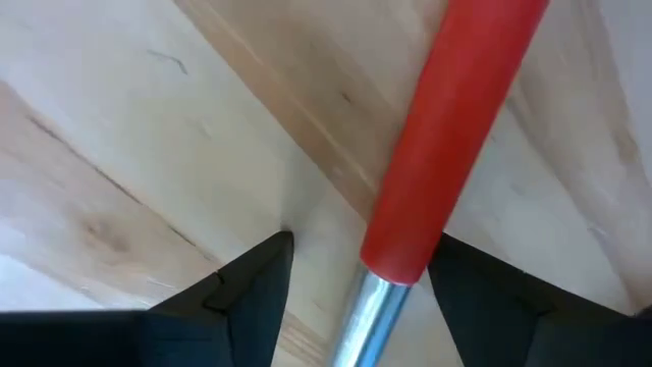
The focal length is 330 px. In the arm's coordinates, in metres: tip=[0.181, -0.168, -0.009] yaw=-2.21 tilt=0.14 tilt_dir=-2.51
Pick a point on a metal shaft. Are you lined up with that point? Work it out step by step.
Metal shaft: pixel (369, 318)
Going straight down, the gripper lands at: (359, 244)
Gap right in the image ≈ 0.001 m
Gap up in the image ≈ -0.022 m
Image right, in the arm's axes = (cos(yaw), sin(yaw)) = (cos(-2.21), sin(-2.21)) = (-0.597, -0.803)
Image up, in the arm's axes = (-sin(yaw), cos(yaw)) = (0.803, -0.597)
Move = gap right * image right + gap up * image up = 0.001 * (-0.597, -0.803) + (-0.022) * (0.803, -0.597) = (-0.018, 0.012) m
Goal = tip + move = (0.181, -0.168) + (-0.018, 0.012) = (0.163, -0.156) m
Distance to move = sqrt((-0.018)^2 + 0.012^2) = 0.022 m
Lined up (within 0.02 m)? 0.022 >= 0.02, so no
